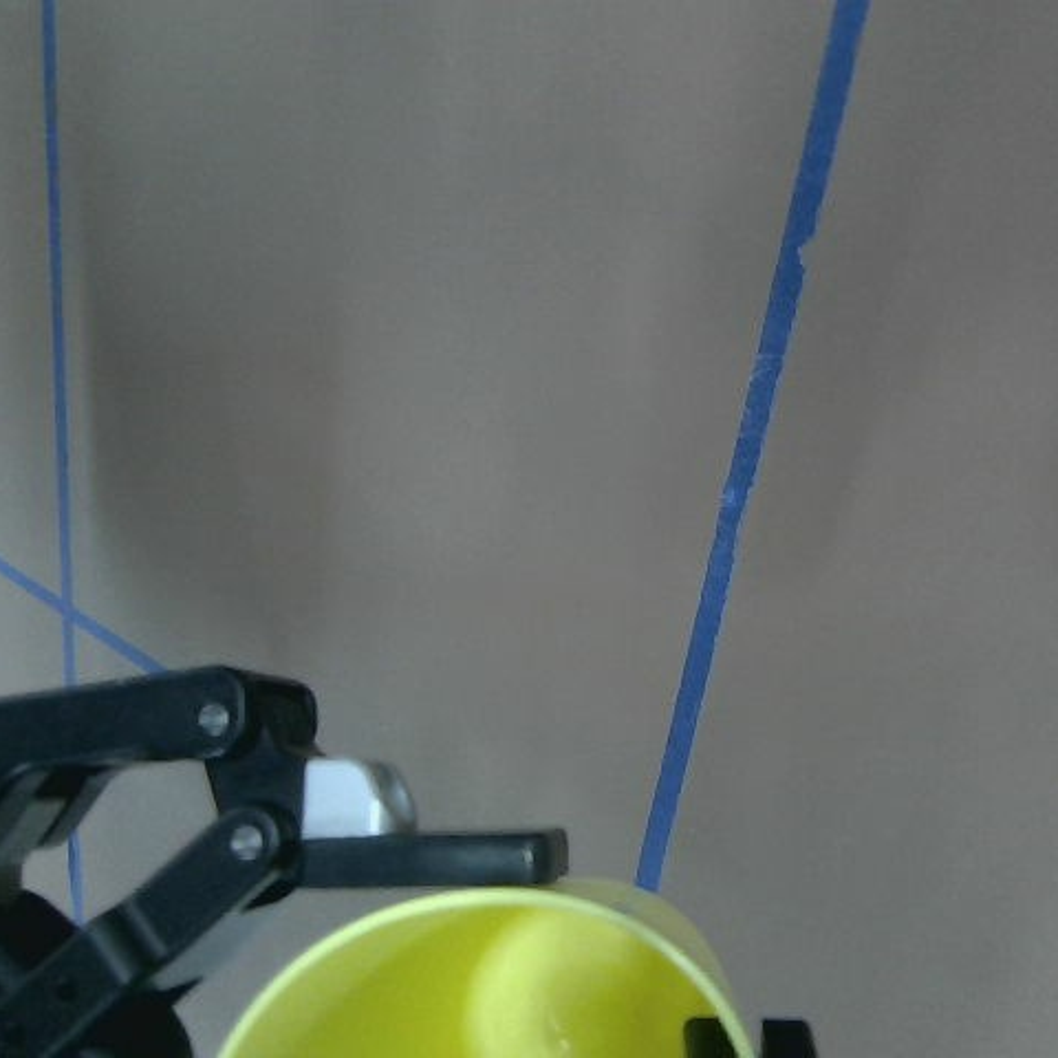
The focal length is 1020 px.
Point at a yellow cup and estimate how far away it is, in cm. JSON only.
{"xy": [569, 968], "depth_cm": 21.2}
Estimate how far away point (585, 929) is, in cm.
20.7
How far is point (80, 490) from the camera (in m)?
0.55
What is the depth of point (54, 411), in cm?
54.4
